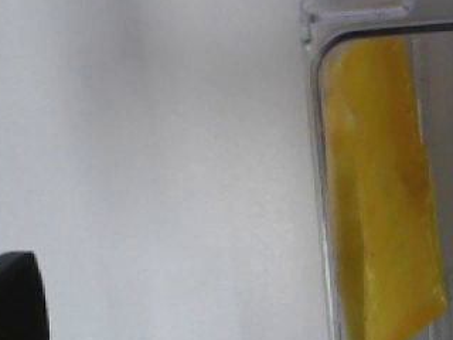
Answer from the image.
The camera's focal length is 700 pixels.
How far do I need to slide sideways to line up with the yellow cheese slice seen at [380, 186]? (in cm)
1.5 cm right
Advance the TCP 1.9 cm along its approach direction: would it remain short of the yellow cheese slice seen at [380, 186]?
yes
